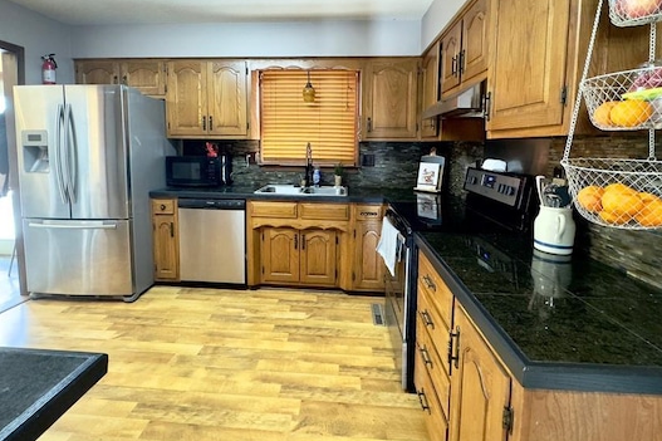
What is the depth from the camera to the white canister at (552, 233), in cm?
130.6
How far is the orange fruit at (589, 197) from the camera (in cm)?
94.9
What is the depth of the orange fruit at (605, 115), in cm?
90.2
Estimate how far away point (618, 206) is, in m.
0.876
